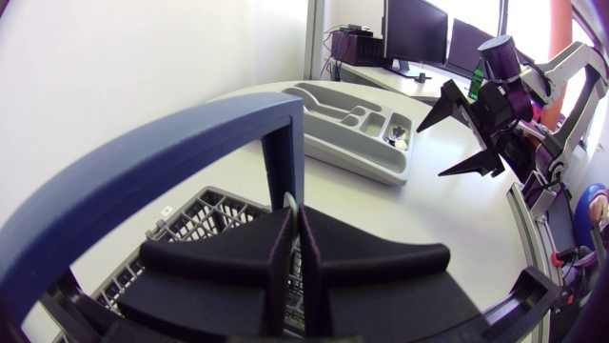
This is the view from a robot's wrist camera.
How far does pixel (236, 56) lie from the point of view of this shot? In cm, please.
Somewhere near 73.1 centimetres.
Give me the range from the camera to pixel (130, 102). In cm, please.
It's 40.6 centimetres away.
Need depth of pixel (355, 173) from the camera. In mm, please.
Around 369 millimetres.
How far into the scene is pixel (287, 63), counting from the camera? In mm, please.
Looks like 1105 millimetres.
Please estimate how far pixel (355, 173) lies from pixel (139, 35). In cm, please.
58.2 centimetres or so.
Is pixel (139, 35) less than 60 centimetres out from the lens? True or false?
True
